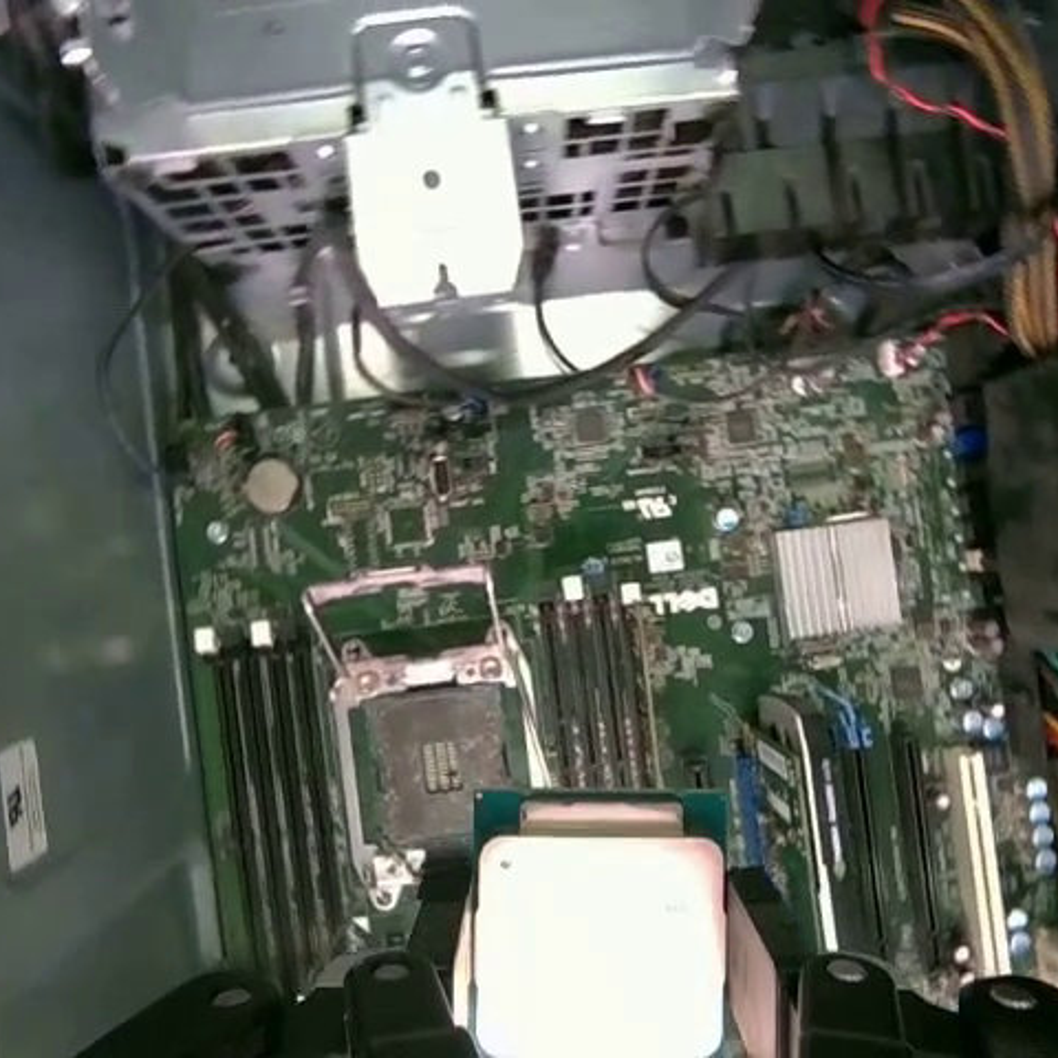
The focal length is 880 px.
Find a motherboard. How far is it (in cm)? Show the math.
Location: (693, 578)
Endpoints: (202, 756), (994, 656)
Apparent size = √((994 − 202)² + (756 − 656)²) = 798 px
Actual size ≈ 30.7 cm
Distance from the camera = focal length × actual size / apparent size = 880 × 30.7 / 798 = 33.9 cm
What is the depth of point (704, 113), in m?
0.272
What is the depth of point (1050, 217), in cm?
25.6
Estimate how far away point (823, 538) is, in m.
0.333
